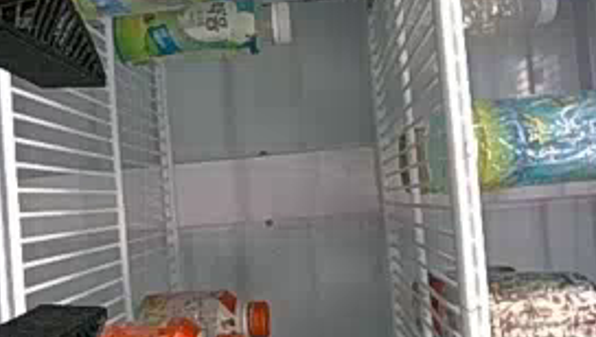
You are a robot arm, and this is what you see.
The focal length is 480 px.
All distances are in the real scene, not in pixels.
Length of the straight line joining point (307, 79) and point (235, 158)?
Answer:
Roughly 140 millimeters.
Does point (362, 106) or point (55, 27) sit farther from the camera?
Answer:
Point (362, 106).
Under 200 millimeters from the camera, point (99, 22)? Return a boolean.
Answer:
False
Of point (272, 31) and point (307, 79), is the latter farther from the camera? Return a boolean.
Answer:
True
